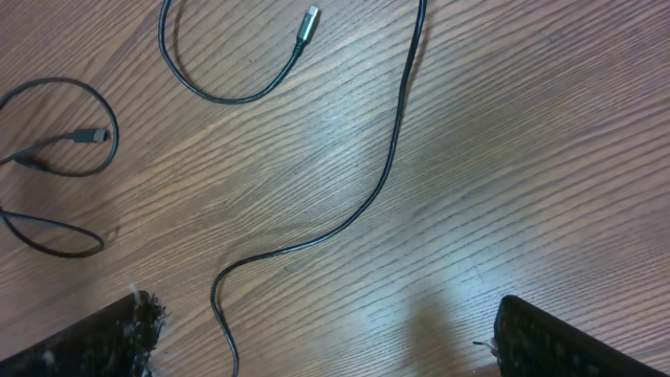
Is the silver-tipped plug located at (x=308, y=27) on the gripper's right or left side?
Left

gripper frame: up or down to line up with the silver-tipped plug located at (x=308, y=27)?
Up

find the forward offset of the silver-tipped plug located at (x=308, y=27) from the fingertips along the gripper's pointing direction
0.250 m

